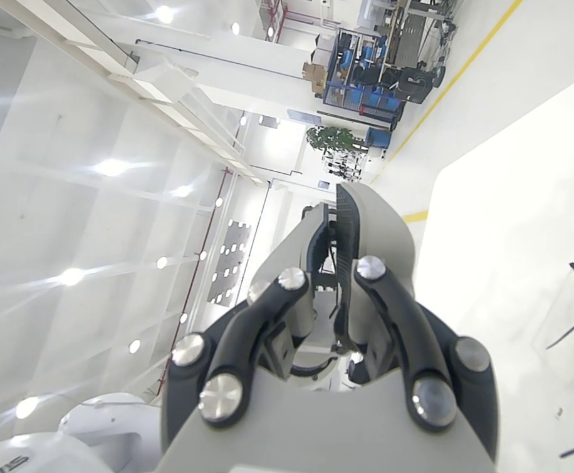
### Depth of the point at (485, 335) from the viewer?
A: 0.8 m
B: 0.4 m
B

### What is the depth value of the point at (245, 210)?
A: 16.2 m
B: 7.5 m
C: 3.5 m
D: 1.6 m
B

### From the point at (175, 251), how far is the point at (5, 254)?
A: 8.2 m
B: 5.8 m
C: 4.1 m
D: 2.9 m
D

